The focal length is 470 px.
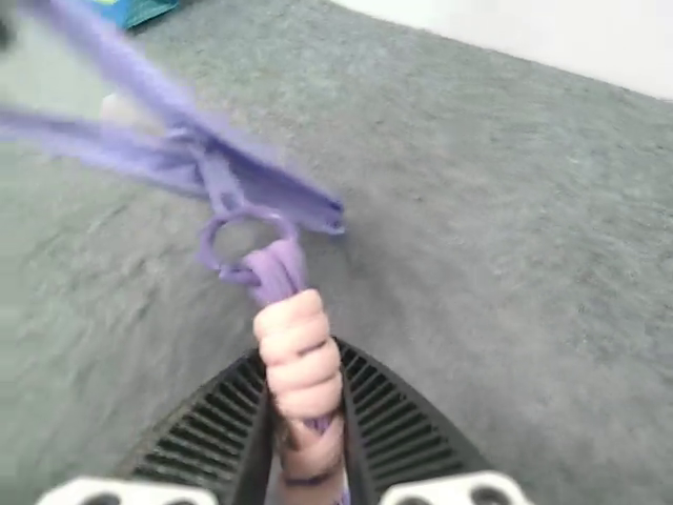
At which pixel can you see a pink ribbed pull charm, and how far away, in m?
(298, 342), 0.101 m

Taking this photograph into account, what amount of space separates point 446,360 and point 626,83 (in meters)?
0.296

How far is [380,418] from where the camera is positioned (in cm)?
9.6

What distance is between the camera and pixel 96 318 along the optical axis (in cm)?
26.8

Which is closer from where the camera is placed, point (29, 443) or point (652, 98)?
point (29, 443)

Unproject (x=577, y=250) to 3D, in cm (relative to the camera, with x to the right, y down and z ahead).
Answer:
(14.5, -0.1, 29.9)

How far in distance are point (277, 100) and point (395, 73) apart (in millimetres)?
104

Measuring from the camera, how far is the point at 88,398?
24.3cm

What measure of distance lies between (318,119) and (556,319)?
0.221 metres

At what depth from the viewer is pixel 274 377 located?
102 mm

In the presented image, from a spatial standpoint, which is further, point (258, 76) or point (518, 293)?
point (258, 76)

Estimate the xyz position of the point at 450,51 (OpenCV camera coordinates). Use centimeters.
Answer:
(9.1, -17.7, 41.8)

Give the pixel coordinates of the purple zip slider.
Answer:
[215,174]

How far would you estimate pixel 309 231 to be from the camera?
303mm

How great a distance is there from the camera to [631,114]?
14.64 inches

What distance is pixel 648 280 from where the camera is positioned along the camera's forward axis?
0.287 metres

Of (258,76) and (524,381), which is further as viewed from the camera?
(258,76)

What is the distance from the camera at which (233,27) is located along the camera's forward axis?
43.6cm

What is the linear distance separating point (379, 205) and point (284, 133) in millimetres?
98
